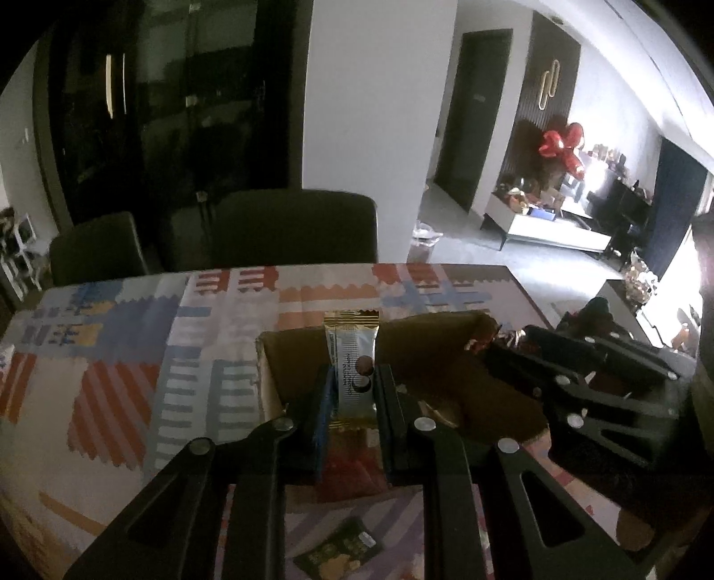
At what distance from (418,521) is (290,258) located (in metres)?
0.532

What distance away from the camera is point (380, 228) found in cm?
139.8

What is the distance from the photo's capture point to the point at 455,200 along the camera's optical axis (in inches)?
112.33

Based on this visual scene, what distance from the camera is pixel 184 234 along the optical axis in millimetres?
1293

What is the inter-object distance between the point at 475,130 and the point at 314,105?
7.368 ft

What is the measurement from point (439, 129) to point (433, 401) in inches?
137.07

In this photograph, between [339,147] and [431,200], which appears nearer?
[339,147]

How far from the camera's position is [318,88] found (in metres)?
0.839

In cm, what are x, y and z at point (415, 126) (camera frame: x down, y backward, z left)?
(-79.5, -102.9, -27.6)

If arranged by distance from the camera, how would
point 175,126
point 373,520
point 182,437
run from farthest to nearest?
point 175,126, point 182,437, point 373,520

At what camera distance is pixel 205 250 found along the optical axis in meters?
1.398

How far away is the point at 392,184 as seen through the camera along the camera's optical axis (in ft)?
4.038

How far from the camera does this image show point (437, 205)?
8.708 ft

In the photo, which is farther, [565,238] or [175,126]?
[565,238]

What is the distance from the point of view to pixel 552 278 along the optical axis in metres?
1.941

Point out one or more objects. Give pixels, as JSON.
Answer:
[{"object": "small dark snack packet", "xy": [342, 547]}, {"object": "open cardboard box", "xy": [268, 384]}, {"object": "patchwork tablecloth", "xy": [112, 348]}]

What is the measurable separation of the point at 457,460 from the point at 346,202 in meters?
0.562

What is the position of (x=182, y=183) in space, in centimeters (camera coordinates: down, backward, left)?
(-60.4, -108.3, 86.1)
